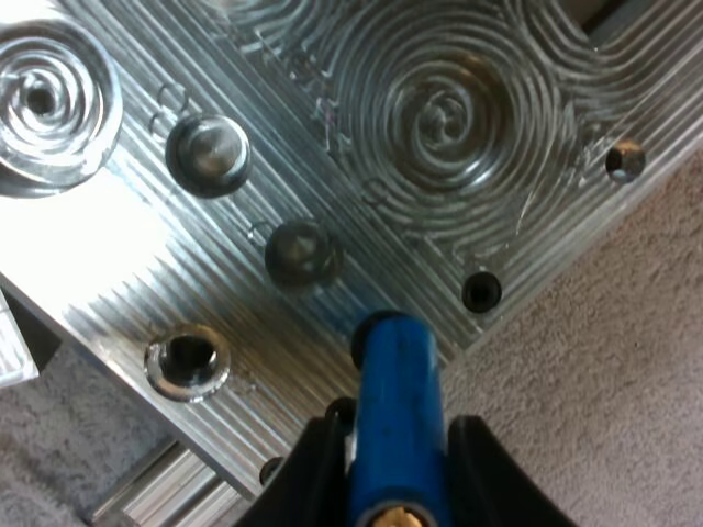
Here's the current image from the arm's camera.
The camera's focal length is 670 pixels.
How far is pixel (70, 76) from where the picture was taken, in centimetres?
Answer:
14.4 centimetres
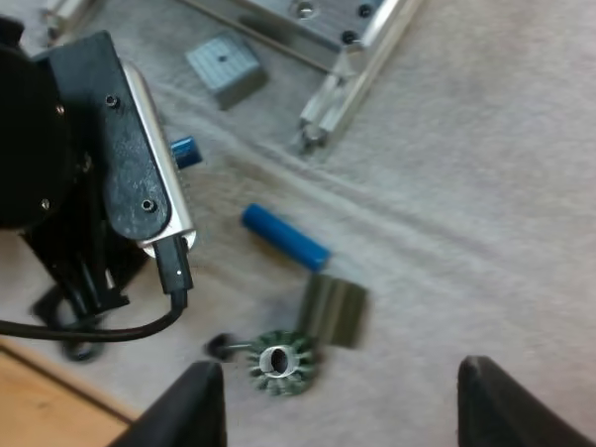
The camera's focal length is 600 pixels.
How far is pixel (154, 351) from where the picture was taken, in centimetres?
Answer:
41.7 centimetres
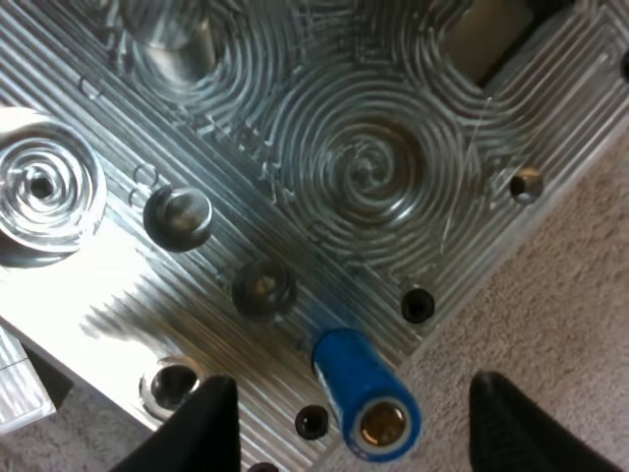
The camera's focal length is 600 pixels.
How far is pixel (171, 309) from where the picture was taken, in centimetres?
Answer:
16.6 centimetres
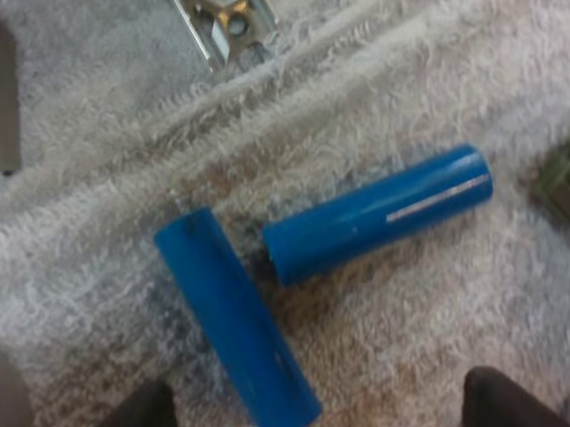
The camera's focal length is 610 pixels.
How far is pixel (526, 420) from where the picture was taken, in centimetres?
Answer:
7.8 centimetres
